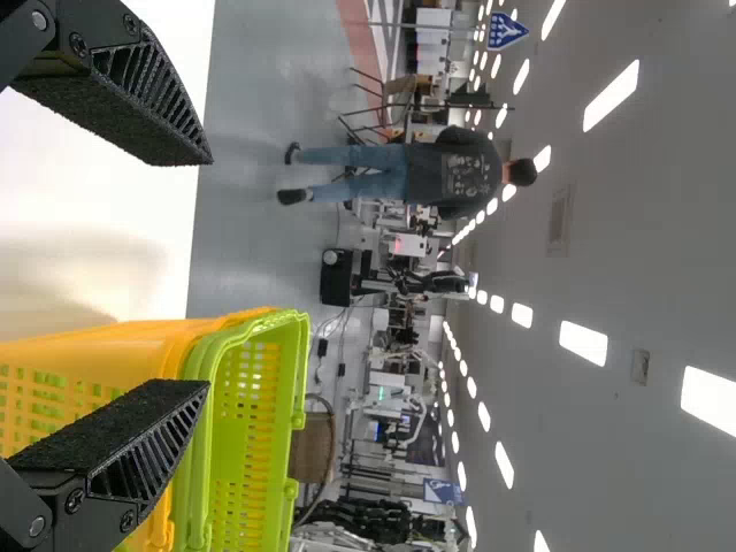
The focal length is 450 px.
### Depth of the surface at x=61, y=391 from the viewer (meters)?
0.327 meters

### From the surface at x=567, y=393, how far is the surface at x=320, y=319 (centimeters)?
273.9 centimeters

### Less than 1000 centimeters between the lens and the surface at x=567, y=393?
Yes

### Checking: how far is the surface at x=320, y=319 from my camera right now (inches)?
191.0 inches

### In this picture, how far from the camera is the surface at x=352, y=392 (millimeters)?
7762 millimeters

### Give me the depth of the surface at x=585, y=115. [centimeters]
500.8 centimeters

